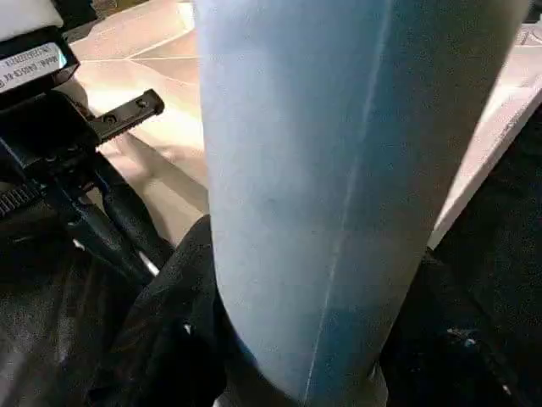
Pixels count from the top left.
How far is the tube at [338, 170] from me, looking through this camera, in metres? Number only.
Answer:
0.046
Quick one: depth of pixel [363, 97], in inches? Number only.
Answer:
1.6
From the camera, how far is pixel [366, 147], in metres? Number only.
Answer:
0.044
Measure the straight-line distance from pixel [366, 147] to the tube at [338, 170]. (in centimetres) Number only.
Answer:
0.5
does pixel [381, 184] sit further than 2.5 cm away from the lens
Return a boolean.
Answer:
true
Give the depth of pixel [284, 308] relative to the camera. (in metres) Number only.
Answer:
0.060
